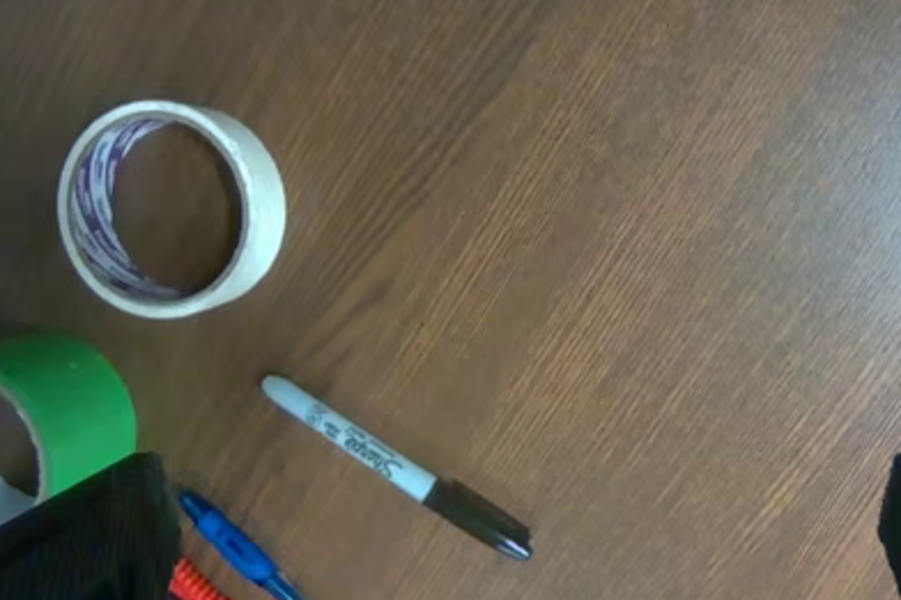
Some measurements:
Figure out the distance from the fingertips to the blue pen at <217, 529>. 29 centimetres
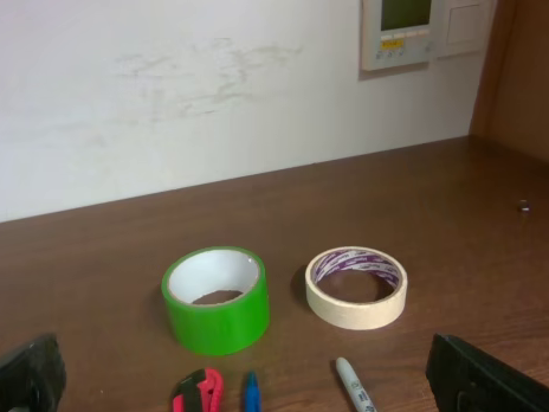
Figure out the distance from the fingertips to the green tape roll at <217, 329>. 22 centimetres
